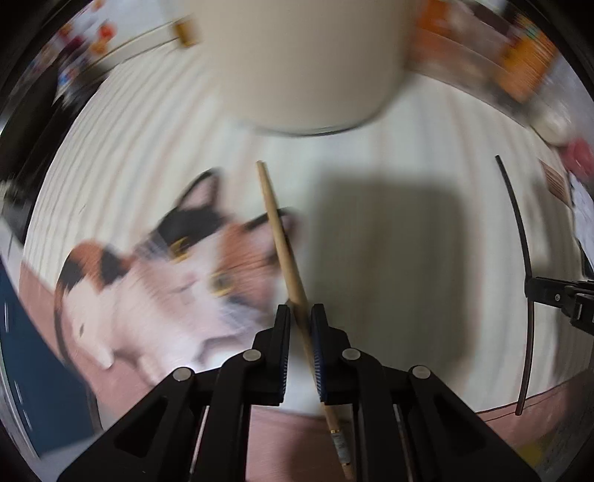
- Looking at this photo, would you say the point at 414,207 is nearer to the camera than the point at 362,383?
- no
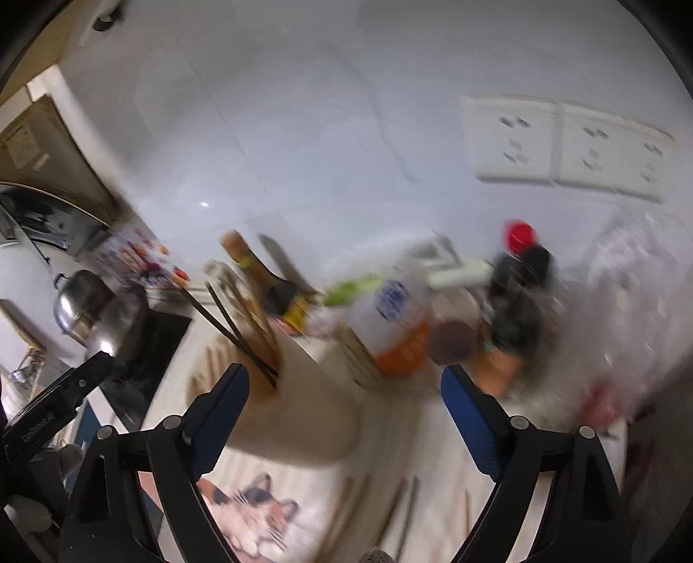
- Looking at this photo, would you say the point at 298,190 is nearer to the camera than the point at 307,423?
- no
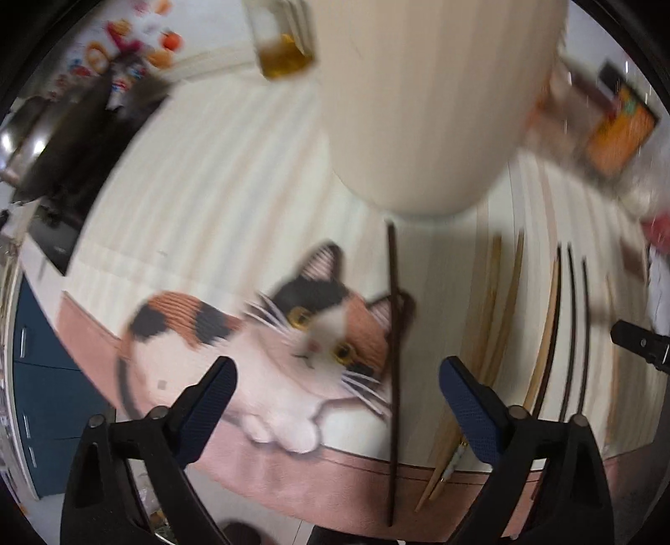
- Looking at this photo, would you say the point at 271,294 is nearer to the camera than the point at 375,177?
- no
